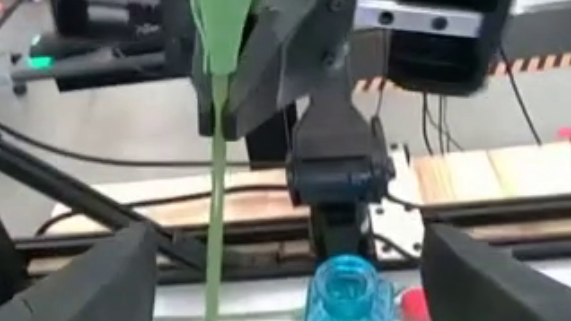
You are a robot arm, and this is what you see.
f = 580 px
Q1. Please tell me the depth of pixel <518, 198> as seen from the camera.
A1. 636mm

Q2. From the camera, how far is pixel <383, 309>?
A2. 437mm

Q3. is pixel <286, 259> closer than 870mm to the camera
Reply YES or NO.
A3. YES

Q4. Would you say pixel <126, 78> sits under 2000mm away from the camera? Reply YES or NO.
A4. YES

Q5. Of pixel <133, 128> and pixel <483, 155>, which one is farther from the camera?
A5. Pixel <133, 128>

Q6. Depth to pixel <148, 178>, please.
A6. 747mm

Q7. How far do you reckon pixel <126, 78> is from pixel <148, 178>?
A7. 249mm

